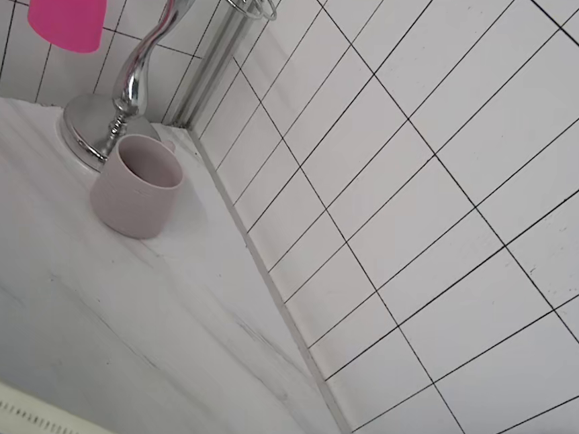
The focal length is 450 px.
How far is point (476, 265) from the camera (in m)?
0.517
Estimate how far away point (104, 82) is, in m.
0.722
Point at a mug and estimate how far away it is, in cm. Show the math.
Position in the image: (137, 186)
Edges: (115, 230), (162, 143)
Apparent span = √((162 − 115)² + (230 − 143)²) = 99 px
Physical span ≈ 12.7 cm
Depth = focal length × physical span / apparent span = 450 × 12.7 / 99 = 57.7 cm
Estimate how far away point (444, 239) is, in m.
0.542
